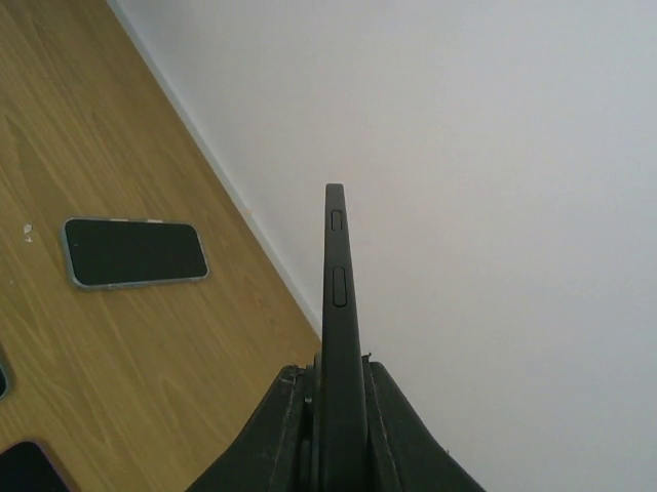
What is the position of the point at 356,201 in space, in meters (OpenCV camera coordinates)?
(0.035, -0.060, 0.523)

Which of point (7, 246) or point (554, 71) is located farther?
point (554, 71)

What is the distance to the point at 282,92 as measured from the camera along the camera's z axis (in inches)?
20.59

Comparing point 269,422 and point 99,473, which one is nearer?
point 269,422

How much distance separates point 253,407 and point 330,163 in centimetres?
31.1

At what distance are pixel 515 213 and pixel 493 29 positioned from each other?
19.0 cm

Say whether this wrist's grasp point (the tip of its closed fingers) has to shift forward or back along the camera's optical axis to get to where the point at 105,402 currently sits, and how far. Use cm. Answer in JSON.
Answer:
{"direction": "forward", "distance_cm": 24.8}

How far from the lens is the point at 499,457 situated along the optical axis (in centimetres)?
54.4

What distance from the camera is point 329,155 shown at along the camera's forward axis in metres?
0.520

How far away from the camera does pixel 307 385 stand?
0.266ft

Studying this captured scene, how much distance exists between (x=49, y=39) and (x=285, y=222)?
360mm

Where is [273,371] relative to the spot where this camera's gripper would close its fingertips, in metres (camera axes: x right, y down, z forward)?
(-0.070, 0.119, 0.397)

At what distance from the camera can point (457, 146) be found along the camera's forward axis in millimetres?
445

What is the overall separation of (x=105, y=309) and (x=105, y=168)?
0.549 feet

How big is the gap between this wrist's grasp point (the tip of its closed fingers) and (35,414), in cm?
32.4

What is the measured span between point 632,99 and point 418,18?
0.221 metres

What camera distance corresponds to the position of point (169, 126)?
55.3 centimetres

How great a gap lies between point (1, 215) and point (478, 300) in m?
0.500

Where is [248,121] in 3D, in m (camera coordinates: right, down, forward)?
(-0.114, -0.177, 0.561)

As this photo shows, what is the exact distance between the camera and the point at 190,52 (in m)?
0.570

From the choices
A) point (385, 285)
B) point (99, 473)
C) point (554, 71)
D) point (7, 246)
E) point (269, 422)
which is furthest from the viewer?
point (385, 285)

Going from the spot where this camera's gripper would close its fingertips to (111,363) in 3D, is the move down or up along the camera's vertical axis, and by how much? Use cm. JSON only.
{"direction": "down", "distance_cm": 7.2}

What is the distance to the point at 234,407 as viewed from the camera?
17.02 inches

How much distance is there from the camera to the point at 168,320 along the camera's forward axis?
0.422 meters

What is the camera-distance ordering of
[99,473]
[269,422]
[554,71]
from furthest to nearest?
1. [554,71]
2. [99,473]
3. [269,422]

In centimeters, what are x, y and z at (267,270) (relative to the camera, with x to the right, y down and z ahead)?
(-8.8, 3.2, 56.7)

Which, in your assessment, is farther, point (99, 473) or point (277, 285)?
point (277, 285)
